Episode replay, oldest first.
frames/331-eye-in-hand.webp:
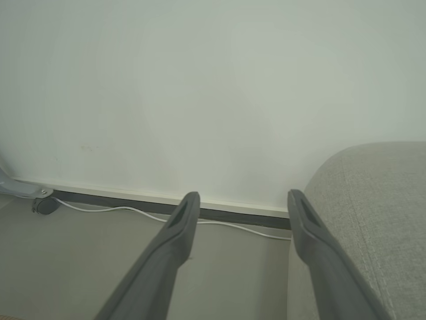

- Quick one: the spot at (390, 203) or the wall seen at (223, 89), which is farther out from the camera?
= wall seen at (223, 89)
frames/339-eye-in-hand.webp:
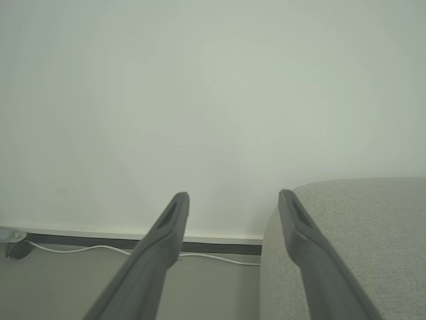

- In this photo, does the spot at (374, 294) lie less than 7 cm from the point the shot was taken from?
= no
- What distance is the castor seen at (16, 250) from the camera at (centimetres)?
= 72.3
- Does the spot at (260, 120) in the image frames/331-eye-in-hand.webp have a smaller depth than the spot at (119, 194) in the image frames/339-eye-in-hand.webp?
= yes
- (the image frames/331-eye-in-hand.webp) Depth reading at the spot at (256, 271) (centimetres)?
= 50.3
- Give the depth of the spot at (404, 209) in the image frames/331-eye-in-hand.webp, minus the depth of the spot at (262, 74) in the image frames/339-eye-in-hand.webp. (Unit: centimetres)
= -27.5
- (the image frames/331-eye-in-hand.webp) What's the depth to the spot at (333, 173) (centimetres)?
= 25.9
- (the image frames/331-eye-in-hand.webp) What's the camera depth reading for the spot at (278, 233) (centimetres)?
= 58.7
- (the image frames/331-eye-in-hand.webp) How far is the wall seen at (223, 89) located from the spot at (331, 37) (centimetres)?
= 21.0
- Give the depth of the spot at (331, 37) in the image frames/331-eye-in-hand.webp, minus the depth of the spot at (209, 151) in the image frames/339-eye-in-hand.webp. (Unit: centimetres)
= -18.0
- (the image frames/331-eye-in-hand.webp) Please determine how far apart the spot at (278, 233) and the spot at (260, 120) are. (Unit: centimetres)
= 32.7
